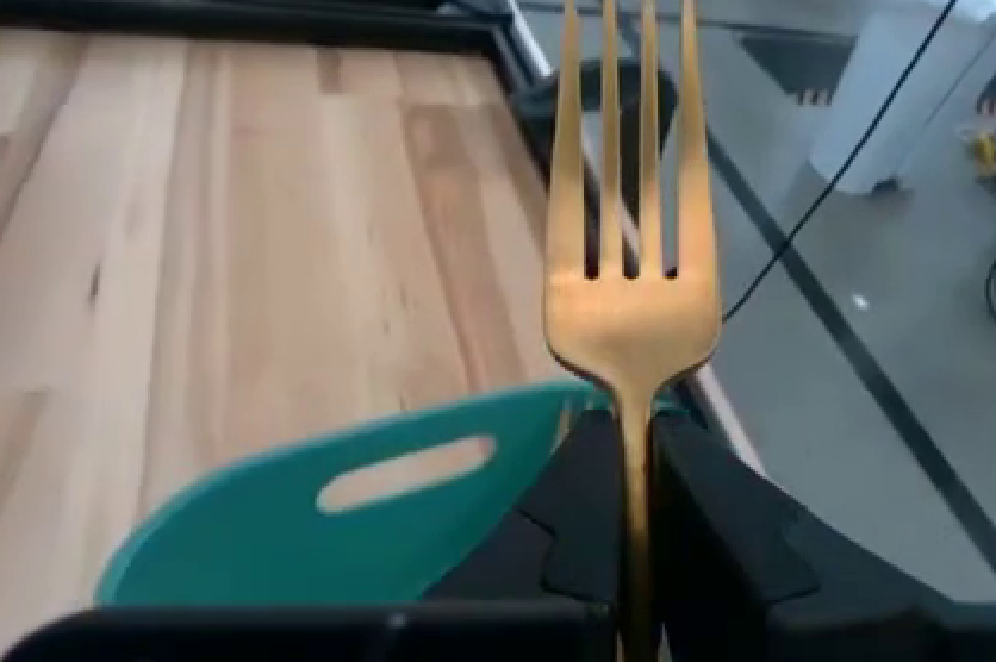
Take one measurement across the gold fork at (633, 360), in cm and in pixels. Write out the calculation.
True span: about 2.3 cm
Endpoints: (561, 360), (704, 360)
Apparent span = 704 - 561 = 143 px
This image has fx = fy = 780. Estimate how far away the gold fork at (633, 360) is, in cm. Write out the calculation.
Distance = focal length * true span / apparent span = 780 * 2.3 / 143 = 12.5 cm
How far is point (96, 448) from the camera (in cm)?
25.1
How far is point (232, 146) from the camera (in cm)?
38.0
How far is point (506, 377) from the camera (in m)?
0.31
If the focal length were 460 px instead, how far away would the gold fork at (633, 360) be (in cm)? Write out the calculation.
Distance = focal length * true span / apparent span = 460 * 2.3 / 143 = 7.4 cm
